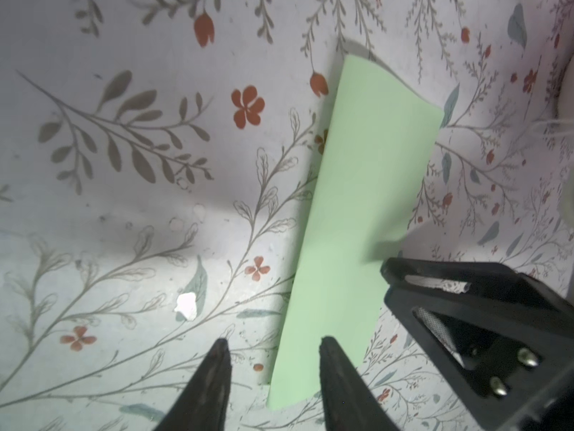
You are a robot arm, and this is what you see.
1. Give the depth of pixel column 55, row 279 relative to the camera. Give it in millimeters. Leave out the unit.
95
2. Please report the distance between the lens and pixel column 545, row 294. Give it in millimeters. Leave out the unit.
149
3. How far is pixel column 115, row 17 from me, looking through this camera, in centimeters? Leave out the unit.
8.1
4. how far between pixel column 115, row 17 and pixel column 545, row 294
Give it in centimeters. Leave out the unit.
24.8
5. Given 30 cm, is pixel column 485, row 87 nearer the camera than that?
Yes.
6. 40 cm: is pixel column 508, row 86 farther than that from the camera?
No.
